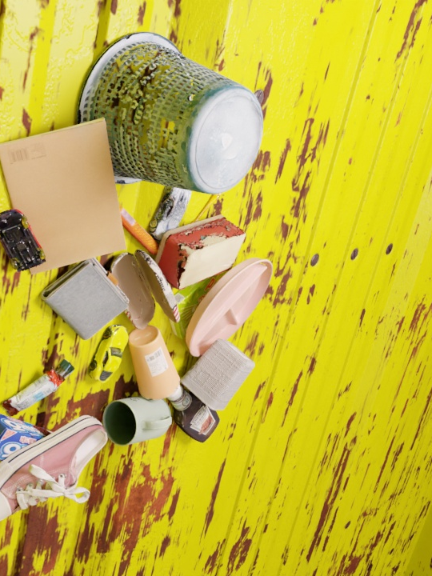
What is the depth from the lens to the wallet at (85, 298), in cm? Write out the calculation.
Edge pixels: (54, 312), (106, 270)
Actual span across the line of sight ≈ 10.5 cm
Span in pixels = sqrt((106 - 54)^2 + (312 - 270)^2) = 67 px
Focal length ≈ 730 px
Depth = focal length * actual span / span in pixels = 730 * 10.5 / 67 = 114.4 cm
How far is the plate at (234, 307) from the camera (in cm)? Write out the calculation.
Edge pixels: (268, 260), (191, 354)
Actual span across the line of sight ≈ 23.1 cm
Span in pixels = sqrt((268 - 191)^2 + (354 - 260)^2) = 122 px
Depth = focal length * actual span / span in pixels = 730 * 23.1 / 122 = 138.2 cm
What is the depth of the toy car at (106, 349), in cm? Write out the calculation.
Edge pixels: (122, 325), (97, 380)
Actual span across the line of sight ≈ 10.4 cm
Span in pixels = sqrt((122 - 97)^2 + (380 - 325)^2) = 60 px
Depth = focal length * actual span / span in pixels = 730 * 10.4 / 60 = 126.5 cm
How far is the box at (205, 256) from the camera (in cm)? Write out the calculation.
Edge pixels: (159, 267), (243, 231)
Actual span across the line of sight ≈ 15.7 cm
Span in pixels = sqrt((243 - 159)^2 + (267 - 231)^2) = 91 px
Depth = focal length * actual span / span in pixels = 730 * 15.7 / 91 = 125.9 cm
